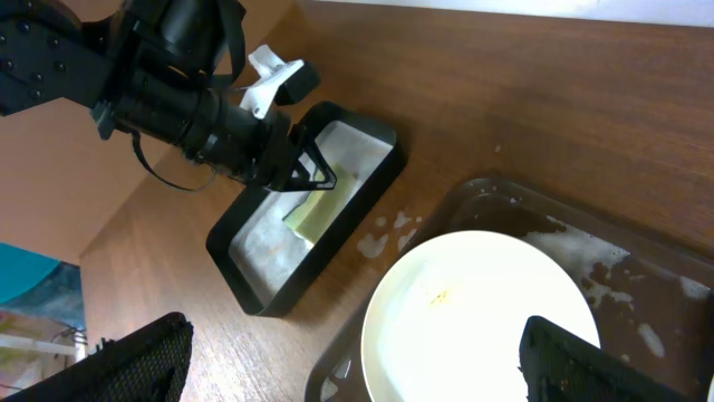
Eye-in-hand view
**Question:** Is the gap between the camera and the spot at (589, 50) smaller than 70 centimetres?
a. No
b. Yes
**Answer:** b. Yes

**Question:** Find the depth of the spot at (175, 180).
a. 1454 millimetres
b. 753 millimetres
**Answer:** b. 753 millimetres

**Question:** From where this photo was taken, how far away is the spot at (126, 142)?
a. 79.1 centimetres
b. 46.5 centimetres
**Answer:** a. 79.1 centimetres

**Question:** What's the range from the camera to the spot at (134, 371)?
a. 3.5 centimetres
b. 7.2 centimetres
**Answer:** b. 7.2 centimetres

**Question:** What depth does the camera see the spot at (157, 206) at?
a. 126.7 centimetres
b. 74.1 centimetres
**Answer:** b. 74.1 centimetres

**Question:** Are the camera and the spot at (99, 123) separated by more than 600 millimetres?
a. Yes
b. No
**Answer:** b. No

